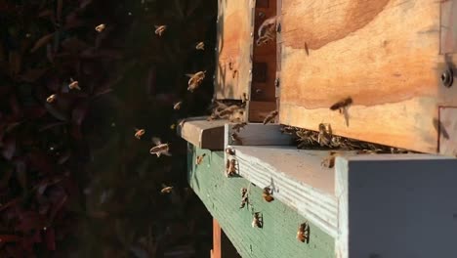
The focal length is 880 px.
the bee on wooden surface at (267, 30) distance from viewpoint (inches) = 15.5
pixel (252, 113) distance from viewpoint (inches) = 15.9
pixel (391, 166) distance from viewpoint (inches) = 9.9
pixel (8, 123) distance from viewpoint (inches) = 23.1
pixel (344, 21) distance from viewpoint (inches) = 12.1
